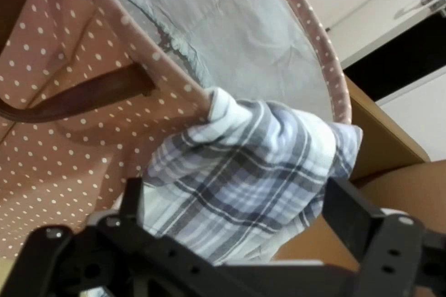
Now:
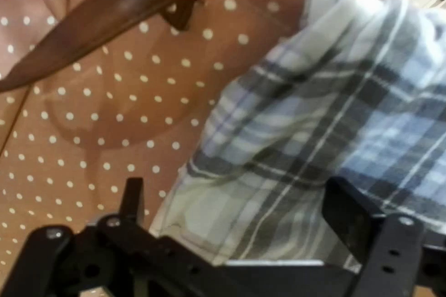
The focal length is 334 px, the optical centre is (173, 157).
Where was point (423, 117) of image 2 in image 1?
[270, 175]
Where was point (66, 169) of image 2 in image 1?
[58, 153]
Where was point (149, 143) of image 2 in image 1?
[119, 147]
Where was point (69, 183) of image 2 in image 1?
[59, 163]
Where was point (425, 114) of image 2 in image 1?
[271, 174]
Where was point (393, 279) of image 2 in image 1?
on the gripper
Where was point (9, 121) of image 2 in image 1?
hidden
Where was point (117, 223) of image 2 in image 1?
on the gripper
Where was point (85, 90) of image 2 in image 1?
hidden
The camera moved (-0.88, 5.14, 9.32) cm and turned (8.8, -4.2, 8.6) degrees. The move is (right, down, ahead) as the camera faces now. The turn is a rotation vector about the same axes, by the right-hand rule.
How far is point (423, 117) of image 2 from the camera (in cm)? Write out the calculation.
In image 1: (270, 175)
Lens distortion: small
Without the rotation = (270, 175) rotated by (-8.8, 4.2, -8.6) degrees = (305, 211)
Parallax in x = 305 - 423 = -118 px
Pixels from centre = 305 - 173 = 132 px
Depth = (focal length * move right - pixels from centre * move ahead) / parallax = (334 * (-0.88) - 132 * 9.32) / (-118) = (-293.92 - 1230.24) / (-118) = -1524.16 / (-118) = 12.9 cm
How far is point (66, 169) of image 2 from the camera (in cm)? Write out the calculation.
In image 1: (58, 153)
Lens distortion: small
Without the rotation = (58, 153) rotated by (-8.8, 4.2, -8.6) degrees = (88, 219)
Parallax in y = 219 - 169 = 50 px
Pixels from centre = 219 - 157 = 62 px
Depth = (focal length * move down - pixels from centre * move ahead) / parallax = (334 * 5.14 - 62 * 9.32) / 50 = (1716.76 - 577.84) / 50 = 1138.92 / 50 = 22.8 cm
